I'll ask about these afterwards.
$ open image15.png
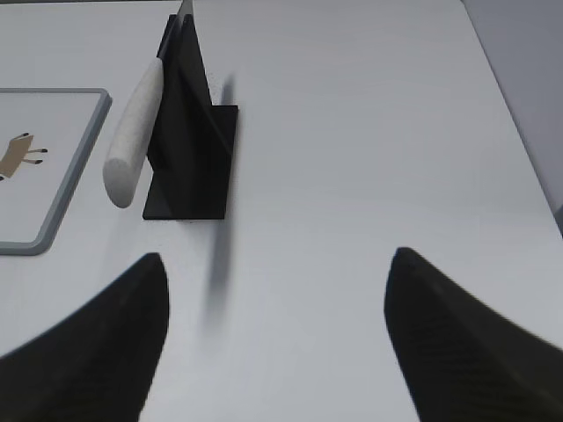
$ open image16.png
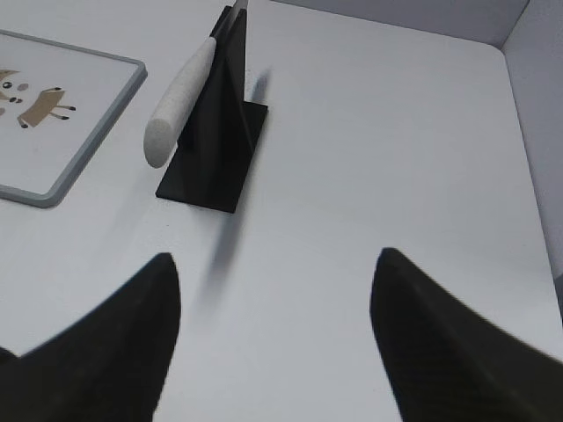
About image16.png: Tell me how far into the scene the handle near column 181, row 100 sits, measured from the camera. Roughly 0.290 m.
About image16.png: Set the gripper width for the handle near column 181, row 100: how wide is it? Roughly 0.021 m.
